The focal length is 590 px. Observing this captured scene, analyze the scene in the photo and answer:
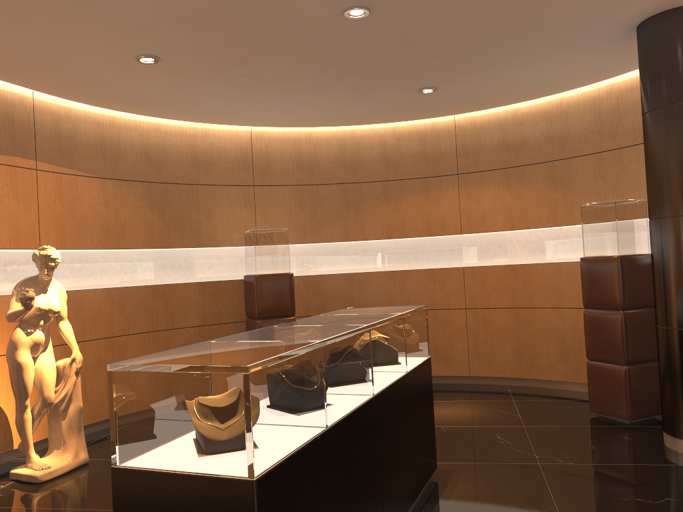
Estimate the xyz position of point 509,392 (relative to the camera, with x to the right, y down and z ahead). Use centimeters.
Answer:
(191, 155, 674)

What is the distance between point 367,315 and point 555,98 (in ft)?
14.1

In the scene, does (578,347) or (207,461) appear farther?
(578,347)

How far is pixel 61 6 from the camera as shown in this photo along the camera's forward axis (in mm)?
3810

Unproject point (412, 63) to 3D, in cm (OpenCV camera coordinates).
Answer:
(63, -172, 528)

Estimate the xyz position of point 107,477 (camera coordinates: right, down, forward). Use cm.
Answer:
(-183, 172, 461)

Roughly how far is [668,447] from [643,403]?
0.72 meters

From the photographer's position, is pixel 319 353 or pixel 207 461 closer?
pixel 207 461

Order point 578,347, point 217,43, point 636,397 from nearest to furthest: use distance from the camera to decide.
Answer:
1. point 217,43
2. point 636,397
3. point 578,347

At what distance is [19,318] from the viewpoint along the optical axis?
454cm

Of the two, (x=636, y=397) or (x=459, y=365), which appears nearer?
(x=636, y=397)

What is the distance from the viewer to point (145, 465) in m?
2.11

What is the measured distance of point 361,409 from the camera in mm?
2885

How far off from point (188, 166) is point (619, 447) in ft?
17.2

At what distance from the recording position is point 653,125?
453 centimetres

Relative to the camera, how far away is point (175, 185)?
22.4 feet

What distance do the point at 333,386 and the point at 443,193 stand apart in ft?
16.8

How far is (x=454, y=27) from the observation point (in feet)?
14.8

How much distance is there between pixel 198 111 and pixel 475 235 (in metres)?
3.55

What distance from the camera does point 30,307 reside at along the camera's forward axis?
447 centimetres

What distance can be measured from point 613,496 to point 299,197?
16.2 ft

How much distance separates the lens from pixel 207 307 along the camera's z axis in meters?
6.99

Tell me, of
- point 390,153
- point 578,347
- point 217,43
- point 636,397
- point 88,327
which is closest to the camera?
point 217,43
